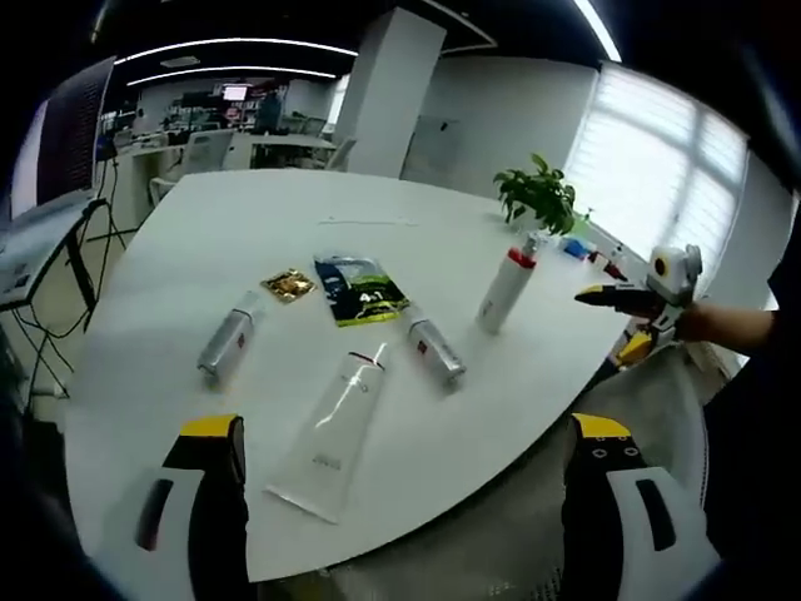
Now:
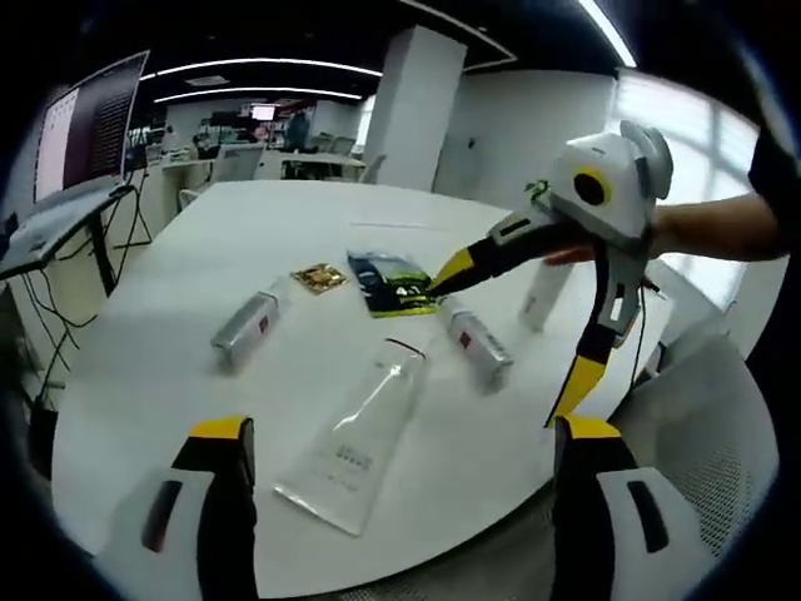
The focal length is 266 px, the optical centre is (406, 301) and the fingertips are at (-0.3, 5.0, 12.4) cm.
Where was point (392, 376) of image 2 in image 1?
[353, 387]
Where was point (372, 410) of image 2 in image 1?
[339, 419]
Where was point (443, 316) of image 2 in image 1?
[403, 323]
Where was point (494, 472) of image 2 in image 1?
[448, 467]
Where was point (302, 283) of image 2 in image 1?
[272, 292]
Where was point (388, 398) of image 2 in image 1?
[351, 408]
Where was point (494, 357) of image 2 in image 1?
[448, 366]
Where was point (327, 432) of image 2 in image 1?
[303, 438]
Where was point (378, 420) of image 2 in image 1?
[344, 427]
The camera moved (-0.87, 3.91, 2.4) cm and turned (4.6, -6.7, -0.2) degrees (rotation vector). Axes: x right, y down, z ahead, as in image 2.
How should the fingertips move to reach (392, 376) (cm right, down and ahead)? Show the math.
Same point in image 1: (353, 387)
Lens distortion: too large to triangulate
Estimated depth ≈ 20.2 cm
Right of the camera ≈ -1.1 cm
Down from the camera ≈ 5.9 cm
Offset = (right, down, depth) - fingertips = (-1.1, 5.9, 20.2) - (-0.3, 5.0, 12.4) = (-0.8, 0.9, 7.8) cm
Between the fingers? no
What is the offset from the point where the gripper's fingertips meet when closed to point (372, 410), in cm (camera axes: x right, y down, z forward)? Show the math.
Same point in image 1: (339, 419)
Lens distortion: too large to triangulate
Estimated depth ≈ 17.9 cm
Right of the camera ≈ -2.4 cm
Down from the camera ≈ 7.8 cm
Offset = (right, down, depth) - fingertips = (-2.4, 7.8, 17.9) - (-0.3, 5.0, 12.4) = (-2.1, 2.8, 5.5) cm
Between the fingers? no
